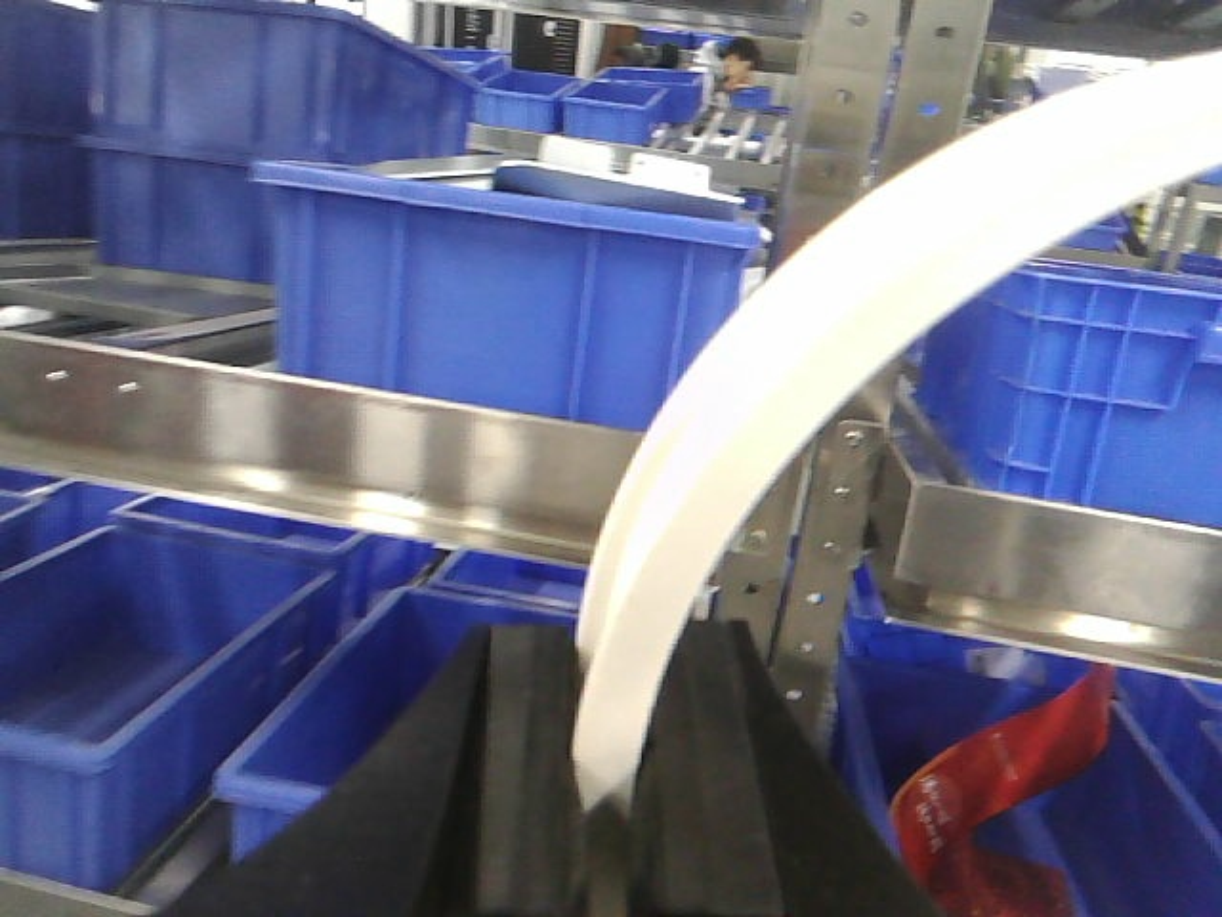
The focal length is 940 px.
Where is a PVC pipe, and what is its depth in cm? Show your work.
Location: (764, 344)
Edge pixels: (581, 662), (1132, 71)
Size in the image = sqrt((1132 - 581)^2 + (662 - 71)^2) = 808 px
True size ≈ 7.7 cm
Distance from the camera = focal length * true size / size in the image = 940 * 7.7 / 808 = 9.0 cm
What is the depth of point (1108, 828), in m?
1.046
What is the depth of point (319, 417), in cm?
67.5
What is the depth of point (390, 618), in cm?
113.9
